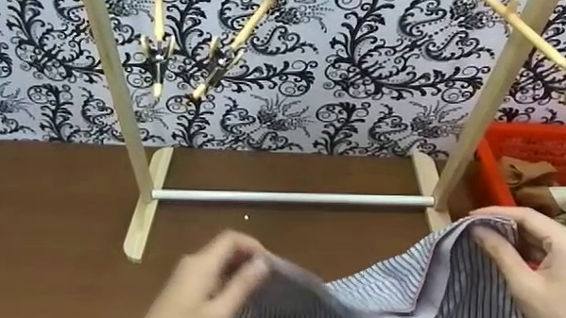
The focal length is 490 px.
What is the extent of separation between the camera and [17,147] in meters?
0.825

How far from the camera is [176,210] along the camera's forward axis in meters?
0.742

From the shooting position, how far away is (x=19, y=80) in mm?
748

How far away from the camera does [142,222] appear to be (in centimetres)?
69.1

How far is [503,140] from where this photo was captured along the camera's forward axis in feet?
2.775

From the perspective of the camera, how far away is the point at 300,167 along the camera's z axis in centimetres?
82.3

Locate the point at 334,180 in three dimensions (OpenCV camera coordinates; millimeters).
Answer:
(78, 34, 807)

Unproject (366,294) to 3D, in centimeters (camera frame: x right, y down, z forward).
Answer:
(8.0, 13.4, 51.4)

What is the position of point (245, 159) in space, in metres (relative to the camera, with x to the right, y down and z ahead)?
(-0.066, 0.001, 0.830)

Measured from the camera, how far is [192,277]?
16.96 inches

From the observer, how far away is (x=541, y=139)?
83.3cm

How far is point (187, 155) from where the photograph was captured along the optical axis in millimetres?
829
